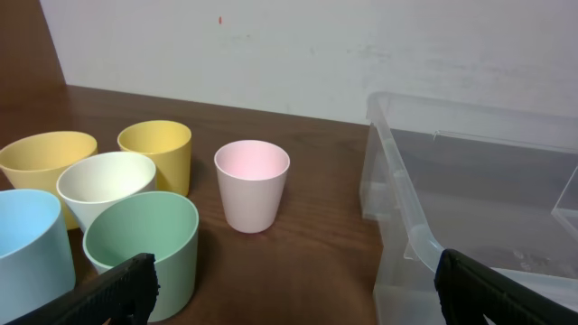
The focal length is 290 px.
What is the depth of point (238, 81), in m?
0.600
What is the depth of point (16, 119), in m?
0.499
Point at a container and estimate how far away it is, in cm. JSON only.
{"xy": [468, 188], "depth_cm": 41.8}
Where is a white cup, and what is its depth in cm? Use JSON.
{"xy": [113, 175], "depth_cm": 29.1}
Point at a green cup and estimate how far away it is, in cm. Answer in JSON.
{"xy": [147, 224], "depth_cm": 25.4}
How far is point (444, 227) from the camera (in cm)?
36.5
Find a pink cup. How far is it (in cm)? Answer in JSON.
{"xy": [251, 162], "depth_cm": 34.2}
